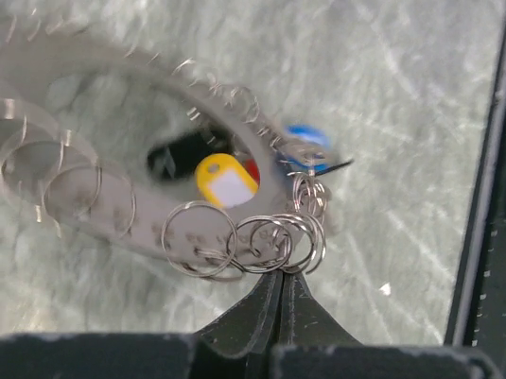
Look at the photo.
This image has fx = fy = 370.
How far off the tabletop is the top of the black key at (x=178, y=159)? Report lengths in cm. 3.2
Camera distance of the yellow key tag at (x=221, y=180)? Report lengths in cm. 18.1
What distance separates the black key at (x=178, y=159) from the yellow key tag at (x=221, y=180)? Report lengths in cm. 3.7
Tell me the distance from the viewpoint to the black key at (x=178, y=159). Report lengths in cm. 20.1
